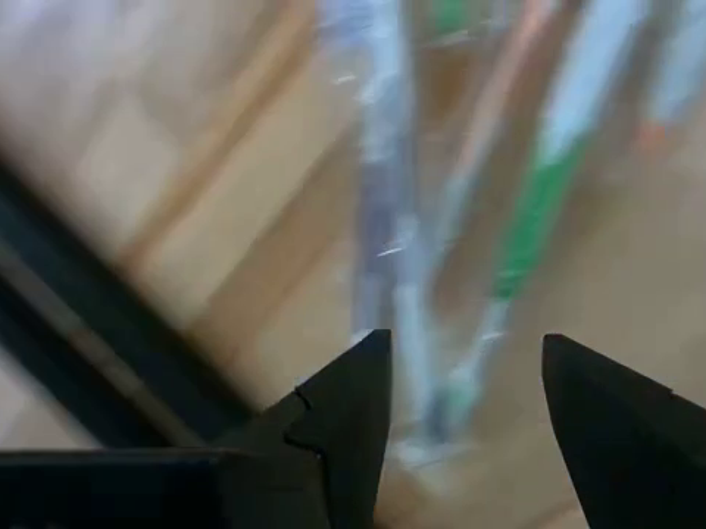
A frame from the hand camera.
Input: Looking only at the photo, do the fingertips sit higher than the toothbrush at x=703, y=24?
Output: no
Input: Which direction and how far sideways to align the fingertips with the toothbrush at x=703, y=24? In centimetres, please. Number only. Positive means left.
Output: -6.2
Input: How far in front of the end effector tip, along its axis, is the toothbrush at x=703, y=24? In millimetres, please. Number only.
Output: 40
